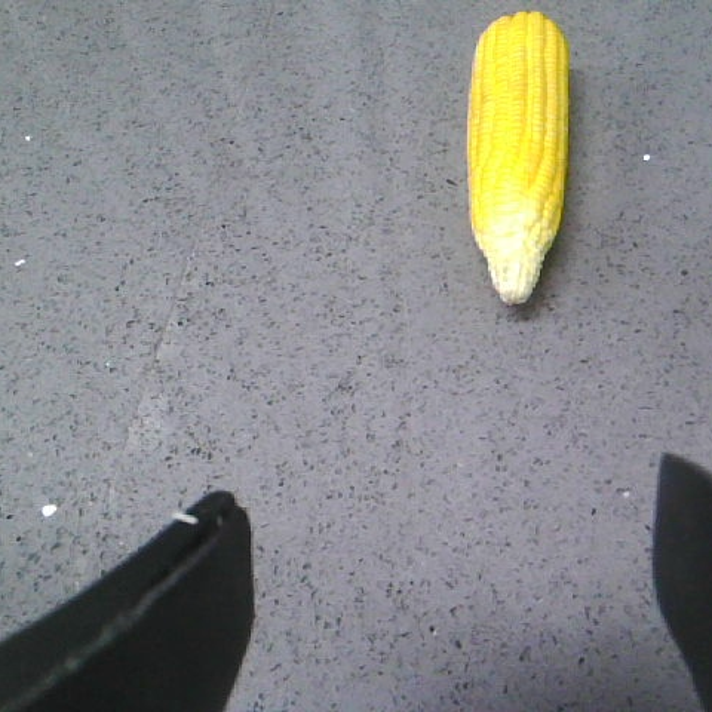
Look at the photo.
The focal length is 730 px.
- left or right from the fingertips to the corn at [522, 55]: right
